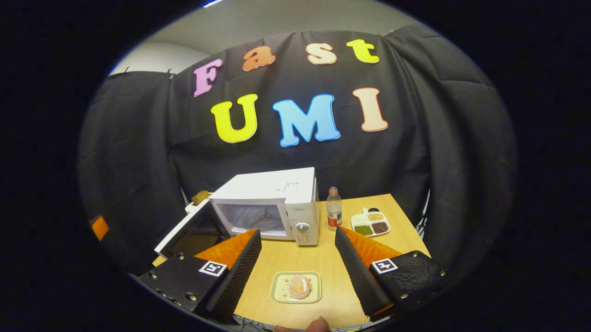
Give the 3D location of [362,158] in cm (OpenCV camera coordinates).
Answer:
(36.4, -6.9, 75.8)

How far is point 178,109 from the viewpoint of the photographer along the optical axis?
75.9 centimetres

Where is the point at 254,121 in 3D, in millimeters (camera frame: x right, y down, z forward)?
(-239, -315, 784)

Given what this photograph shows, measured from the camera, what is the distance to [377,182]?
771mm

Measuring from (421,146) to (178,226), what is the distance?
1183 millimetres

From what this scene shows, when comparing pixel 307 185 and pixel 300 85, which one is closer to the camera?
pixel 307 185

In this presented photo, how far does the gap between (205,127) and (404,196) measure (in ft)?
4.50

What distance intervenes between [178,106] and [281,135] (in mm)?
871

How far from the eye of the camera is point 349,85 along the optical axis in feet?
2.21

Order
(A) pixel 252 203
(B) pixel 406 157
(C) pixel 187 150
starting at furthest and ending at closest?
(C) pixel 187 150
(B) pixel 406 157
(A) pixel 252 203

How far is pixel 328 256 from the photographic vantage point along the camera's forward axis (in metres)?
0.43

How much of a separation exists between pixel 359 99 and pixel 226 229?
3.286ft

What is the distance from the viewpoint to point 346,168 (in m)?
0.79

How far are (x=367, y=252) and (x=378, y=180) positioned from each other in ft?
2.62

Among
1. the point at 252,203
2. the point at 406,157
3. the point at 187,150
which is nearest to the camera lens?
the point at 252,203

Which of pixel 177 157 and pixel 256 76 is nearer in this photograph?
pixel 256 76

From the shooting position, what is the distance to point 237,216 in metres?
0.57

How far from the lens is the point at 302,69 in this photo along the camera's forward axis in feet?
2.23

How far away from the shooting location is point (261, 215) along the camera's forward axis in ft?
1.77

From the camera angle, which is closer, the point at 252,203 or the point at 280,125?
the point at 252,203

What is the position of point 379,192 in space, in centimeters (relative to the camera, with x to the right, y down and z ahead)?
(50.1, 15.5, 78.4)

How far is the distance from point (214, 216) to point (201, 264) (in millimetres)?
541

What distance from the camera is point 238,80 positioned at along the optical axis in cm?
71.2
